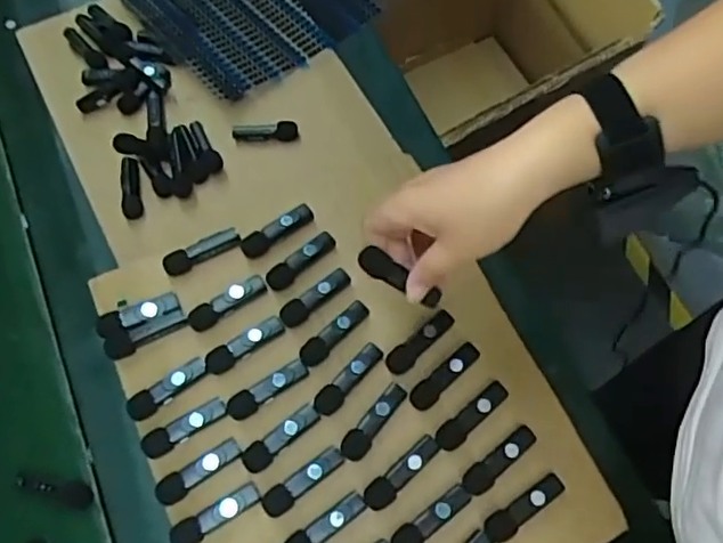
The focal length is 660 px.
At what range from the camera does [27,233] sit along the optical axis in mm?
645

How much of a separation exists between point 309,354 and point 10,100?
0.439 meters

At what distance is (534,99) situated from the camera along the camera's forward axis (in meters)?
0.779

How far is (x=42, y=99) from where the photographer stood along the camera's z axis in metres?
0.680

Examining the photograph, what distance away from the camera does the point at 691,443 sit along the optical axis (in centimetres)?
43.8

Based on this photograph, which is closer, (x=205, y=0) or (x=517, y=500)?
(x=517, y=500)

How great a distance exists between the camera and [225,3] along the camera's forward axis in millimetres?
732

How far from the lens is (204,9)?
2.358 ft

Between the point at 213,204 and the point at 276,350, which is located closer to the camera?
the point at 276,350

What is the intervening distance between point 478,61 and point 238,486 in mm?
986

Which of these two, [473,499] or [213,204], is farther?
[213,204]

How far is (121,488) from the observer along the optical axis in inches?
21.60

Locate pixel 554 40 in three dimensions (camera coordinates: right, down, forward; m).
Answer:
(0.355, -0.424, 1.212)

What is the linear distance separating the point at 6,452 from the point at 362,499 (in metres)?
0.309

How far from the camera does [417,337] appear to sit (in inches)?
20.12

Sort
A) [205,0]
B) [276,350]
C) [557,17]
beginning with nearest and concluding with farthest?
[276,350] → [205,0] → [557,17]

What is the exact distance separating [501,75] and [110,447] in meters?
0.997

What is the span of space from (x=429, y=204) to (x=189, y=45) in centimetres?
40.7

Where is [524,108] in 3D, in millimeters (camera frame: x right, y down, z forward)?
(191, -191, 777)

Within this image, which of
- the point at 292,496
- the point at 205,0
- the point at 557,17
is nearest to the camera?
the point at 292,496

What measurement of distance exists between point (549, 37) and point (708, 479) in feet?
3.258

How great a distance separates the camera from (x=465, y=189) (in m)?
0.404

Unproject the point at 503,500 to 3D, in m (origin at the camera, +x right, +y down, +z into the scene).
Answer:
(0.101, 0.163, 0.470)
